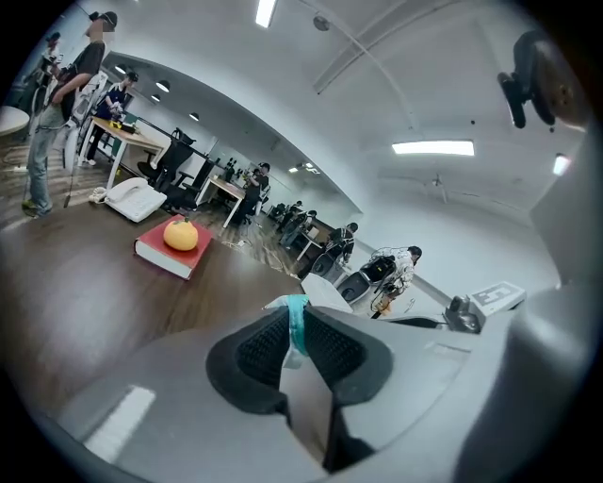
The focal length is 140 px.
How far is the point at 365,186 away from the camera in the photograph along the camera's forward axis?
126.65 inches

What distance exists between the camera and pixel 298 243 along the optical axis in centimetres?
468.8

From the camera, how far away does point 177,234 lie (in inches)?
12.41

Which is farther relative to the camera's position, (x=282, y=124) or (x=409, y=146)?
(x=282, y=124)

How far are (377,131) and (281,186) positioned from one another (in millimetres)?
3819

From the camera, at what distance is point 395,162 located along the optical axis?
8.433ft

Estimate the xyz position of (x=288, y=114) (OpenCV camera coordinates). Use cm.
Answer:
(-15.3, -234.9, 218.2)

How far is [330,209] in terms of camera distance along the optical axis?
4622mm

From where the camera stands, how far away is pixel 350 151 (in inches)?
109.68

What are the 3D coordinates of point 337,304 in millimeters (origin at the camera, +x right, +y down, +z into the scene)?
(204, 329, 658)

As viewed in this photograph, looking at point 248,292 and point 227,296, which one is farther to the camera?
point 248,292

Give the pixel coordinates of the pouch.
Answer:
[296,326]

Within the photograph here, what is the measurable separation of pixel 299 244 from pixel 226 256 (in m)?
4.145

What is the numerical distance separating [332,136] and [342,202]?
215.5 cm

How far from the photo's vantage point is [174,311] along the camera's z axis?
227mm

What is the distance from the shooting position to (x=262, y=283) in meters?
0.562

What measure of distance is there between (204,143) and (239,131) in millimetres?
1308

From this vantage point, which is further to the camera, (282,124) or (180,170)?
(282,124)
